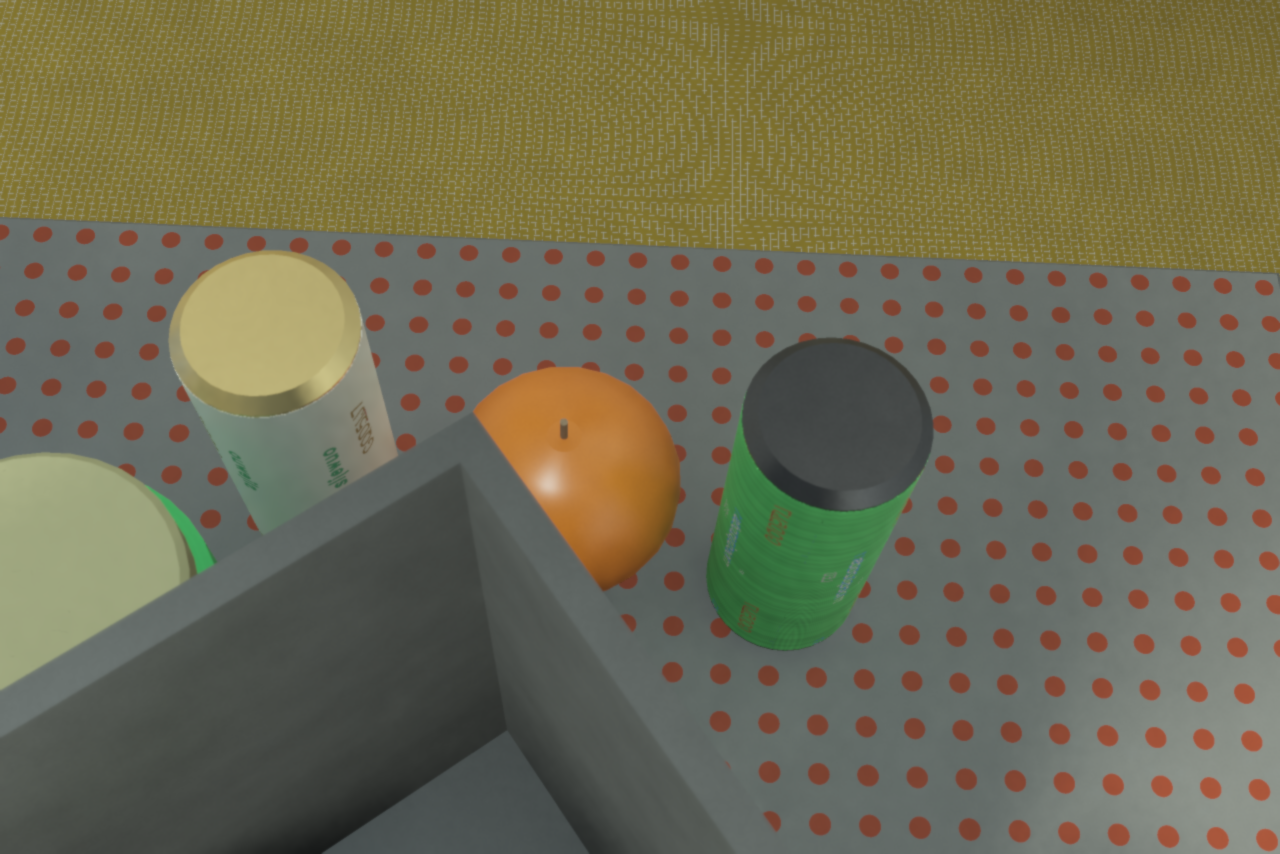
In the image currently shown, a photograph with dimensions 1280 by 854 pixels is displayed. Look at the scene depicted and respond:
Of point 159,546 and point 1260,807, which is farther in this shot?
point 1260,807

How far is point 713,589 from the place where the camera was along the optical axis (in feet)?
1.654

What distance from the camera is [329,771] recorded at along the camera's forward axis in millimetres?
409

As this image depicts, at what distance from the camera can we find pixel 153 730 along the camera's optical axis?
31.1 cm

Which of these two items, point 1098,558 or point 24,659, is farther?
point 1098,558

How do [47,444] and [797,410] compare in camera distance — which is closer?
[797,410]

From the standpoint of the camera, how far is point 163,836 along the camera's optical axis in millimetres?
368

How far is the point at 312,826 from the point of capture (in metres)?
0.443

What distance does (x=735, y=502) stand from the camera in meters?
0.434

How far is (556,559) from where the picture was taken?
29.0cm

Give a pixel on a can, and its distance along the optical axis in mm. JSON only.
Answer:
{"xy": [814, 488], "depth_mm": 393}

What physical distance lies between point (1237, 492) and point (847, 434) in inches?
8.68

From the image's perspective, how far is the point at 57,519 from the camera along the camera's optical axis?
371 millimetres

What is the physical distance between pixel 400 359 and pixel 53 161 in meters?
1.289

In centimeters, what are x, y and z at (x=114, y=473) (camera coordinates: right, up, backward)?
(-13.4, -1.2, -37.7)

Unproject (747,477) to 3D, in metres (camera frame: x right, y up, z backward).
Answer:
(0.030, -0.014, -0.412)

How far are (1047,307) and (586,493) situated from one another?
22.1 centimetres

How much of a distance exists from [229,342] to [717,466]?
0.200 meters
